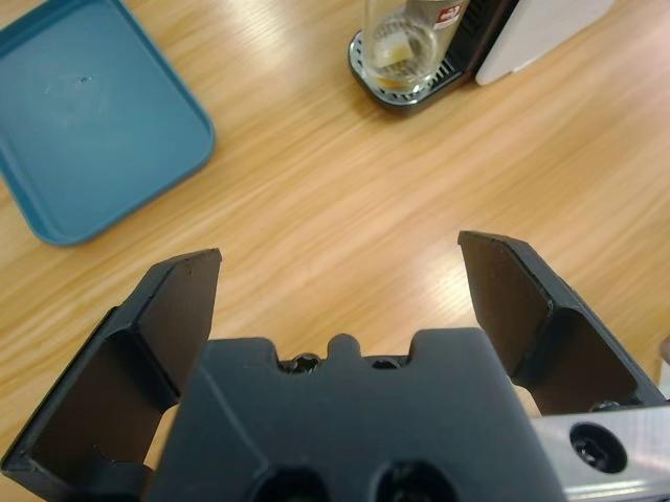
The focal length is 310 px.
**What depth would a depth sensor at the camera report for the coffee near 393,65? Spell it out.**
Twenty-three centimetres

**Find the real distance, not the image one, between the coffee near 393,65 and the spot at pixel 442,38. Spell it out.**
Four centimetres

**If you measured straight from the spot at pixel 273,289 to the spot at pixel 77,235 with a ruler, what would you get? Spell it out.**
Seventeen centimetres

**If you stretched a string from the spot at pixel 297,294 straight to the spot at pixel 49,284, how long would it be? Spell it out.**
Twenty centimetres

**Can you tell me which is farther away, the spot at pixel 77,235 or the spot at pixel 442,38?**
The spot at pixel 77,235

